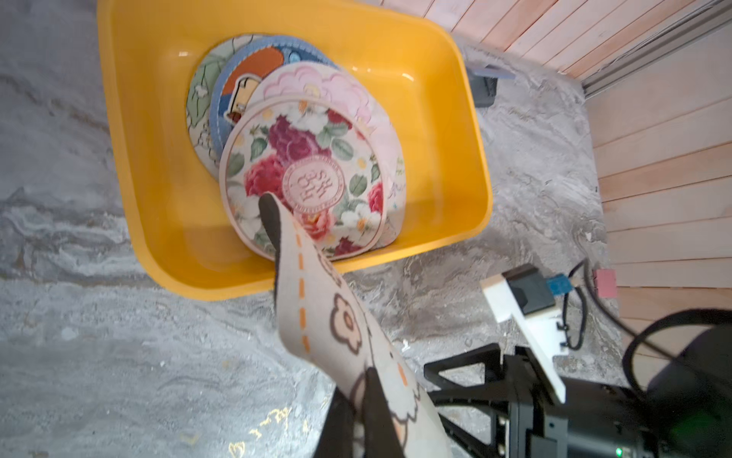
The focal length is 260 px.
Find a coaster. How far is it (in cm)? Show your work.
Position in the image: (298, 151)
Edges: (219, 177), (381, 177)
Apparent size = 381 - 219 = 162 px
Physical size: about 17.1 cm
Depth = focal length * physical size / apparent size = 260 * 17.1 / 162 = 27.4 cm
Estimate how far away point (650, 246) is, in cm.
53.0
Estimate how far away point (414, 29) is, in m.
0.306
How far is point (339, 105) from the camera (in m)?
0.296
